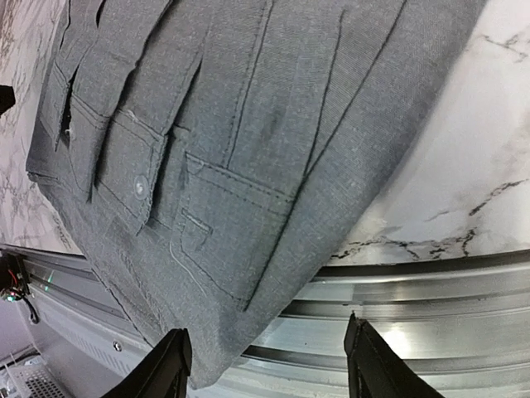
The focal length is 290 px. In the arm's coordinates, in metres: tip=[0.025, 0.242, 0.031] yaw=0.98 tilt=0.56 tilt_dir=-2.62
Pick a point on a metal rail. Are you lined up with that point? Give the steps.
Metal rail: pixel (415, 314)
Where the gripper would land: (275, 324)
Gap right in the image: about 0.051 m
Gap up in the image: about 0.010 m
Image right, in the arm's axes = (cos(yaw), sin(yaw)) = (cos(0.98), sin(0.98)) = (0.557, 0.830)
Image up, in the arm's axes = (-sin(yaw), cos(yaw)) = (-0.830, 0.557)
Move = gap right * image right + gap up * image up = 0.051 * (0.557, 0.830) + 0.010 * (-0.830, 0.557) = (0.020, 0.048) m
Goal = tip + move = (0.025, 0.242) + (0.020, 0.048) = (0.045, 0.290) m
Distance to move = sqrt(0.020^2 + 0.048^2) = 0.052 m
Lined up (within 0.02 m)? 0.052 >= 0.02, so no
